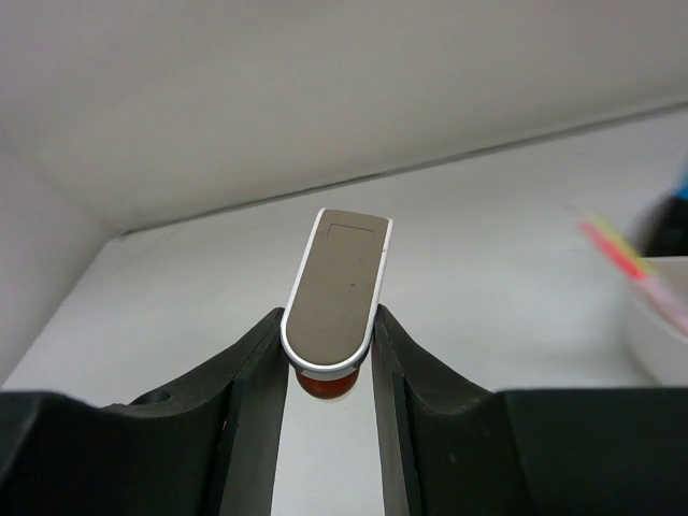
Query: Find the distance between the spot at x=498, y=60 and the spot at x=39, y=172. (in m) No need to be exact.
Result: 0.82 metres
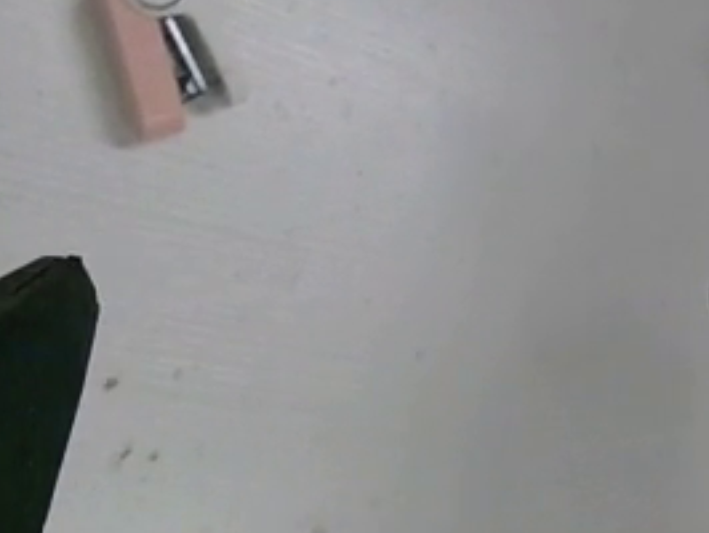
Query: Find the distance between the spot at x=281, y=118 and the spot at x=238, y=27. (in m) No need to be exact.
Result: 0.04 metres
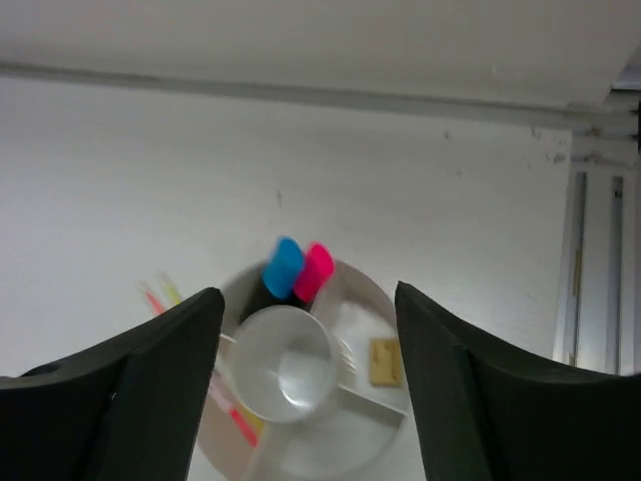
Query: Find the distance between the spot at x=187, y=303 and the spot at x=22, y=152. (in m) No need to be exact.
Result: 0.54 metres
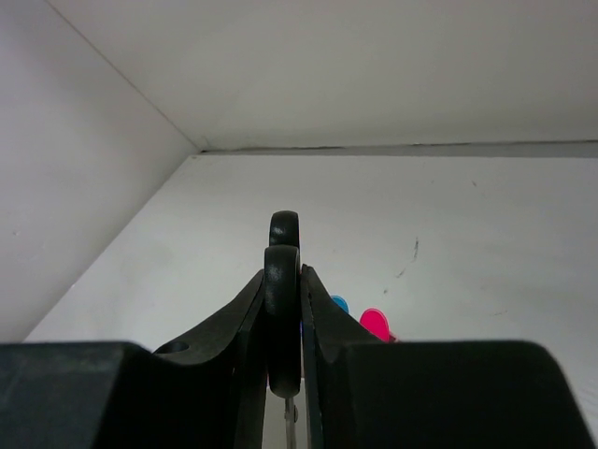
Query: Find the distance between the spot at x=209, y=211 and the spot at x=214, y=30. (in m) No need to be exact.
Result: 0.31 metres
